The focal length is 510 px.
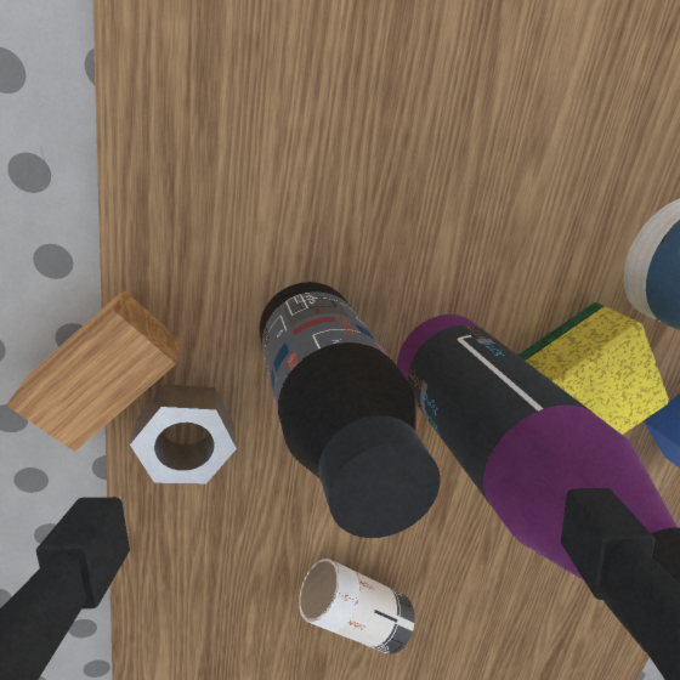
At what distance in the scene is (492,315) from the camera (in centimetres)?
25.4

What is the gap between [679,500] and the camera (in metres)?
0.35

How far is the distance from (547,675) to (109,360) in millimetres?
410

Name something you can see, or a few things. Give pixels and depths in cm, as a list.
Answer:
- battery (356, 607): 27.0 cm
- nut (177, 455): 23.2 cm
- block (96, 372): 19.2 cm
- sponge (602, 366): 24.0 cm
- bottle (346, 412): 13.9 cm

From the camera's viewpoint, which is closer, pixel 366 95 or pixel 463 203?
pixel 366 95

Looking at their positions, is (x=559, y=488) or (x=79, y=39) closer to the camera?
(x=559, y=488)

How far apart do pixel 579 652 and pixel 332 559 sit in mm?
245

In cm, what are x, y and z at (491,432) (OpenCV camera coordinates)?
(5.2, 3.2, 17.3)

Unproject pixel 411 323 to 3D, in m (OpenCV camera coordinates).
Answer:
(0.034, -0.008, 0.245)

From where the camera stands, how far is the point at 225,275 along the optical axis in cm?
21.5

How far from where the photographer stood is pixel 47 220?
0.19 m

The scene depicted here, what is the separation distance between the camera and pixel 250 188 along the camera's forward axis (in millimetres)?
204

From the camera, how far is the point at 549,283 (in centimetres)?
25.5

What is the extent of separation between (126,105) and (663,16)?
224 mm

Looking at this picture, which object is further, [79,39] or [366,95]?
[366,95]

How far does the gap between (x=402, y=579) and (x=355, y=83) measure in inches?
10.91

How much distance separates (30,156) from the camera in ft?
0.60

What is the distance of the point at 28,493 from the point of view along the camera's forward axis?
0.23 meters
